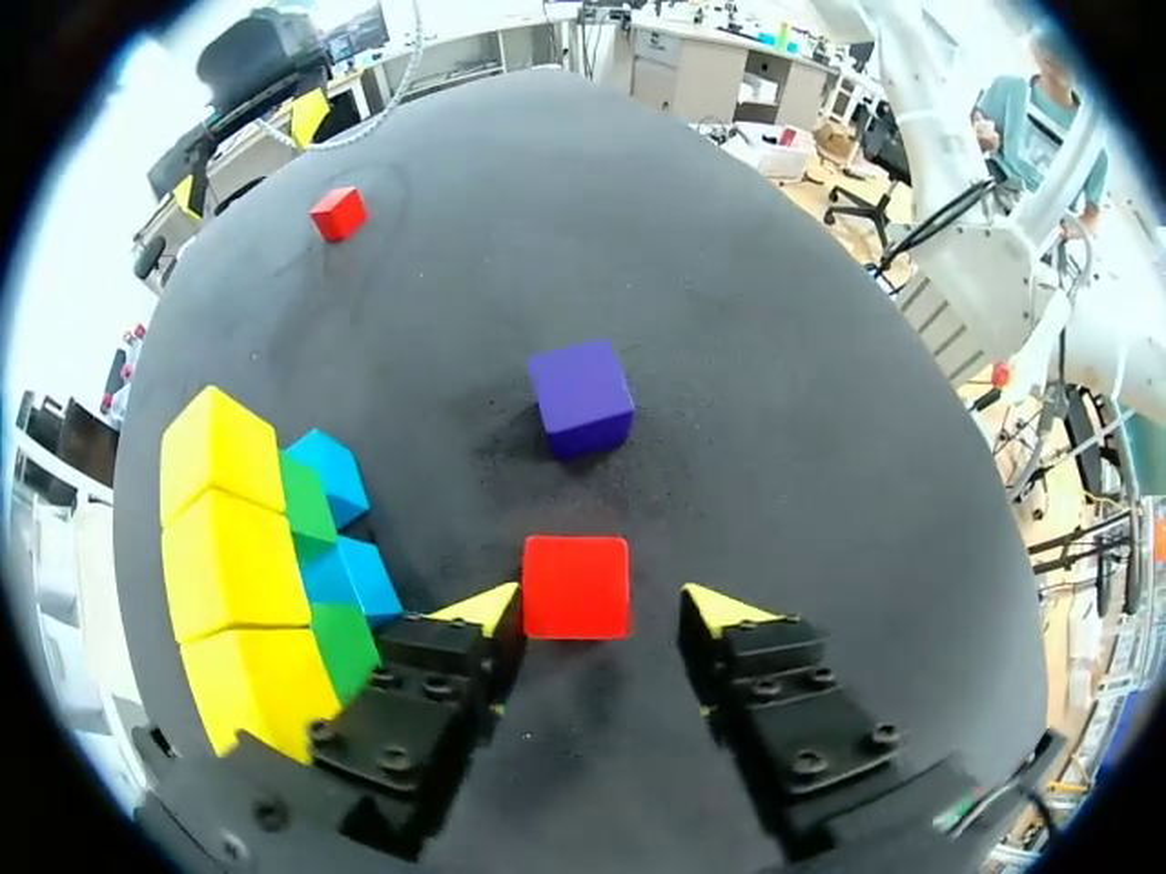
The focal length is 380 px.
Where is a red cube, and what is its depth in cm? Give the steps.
Pixel: (578, 583)
Edge pixels: (521, 588), (631, 588)
Apparent size = 631 - 521 = 110 px
Real size ≈ 3.1 cm
Depth = focal length × real size / apparent size = 380 × 3.1 / 110 = 10.7 cm
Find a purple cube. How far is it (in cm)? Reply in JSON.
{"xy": [583, 399], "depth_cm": 12.5}
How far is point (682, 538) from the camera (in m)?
0.140
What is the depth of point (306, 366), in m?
0.165
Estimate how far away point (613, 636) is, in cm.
9.9
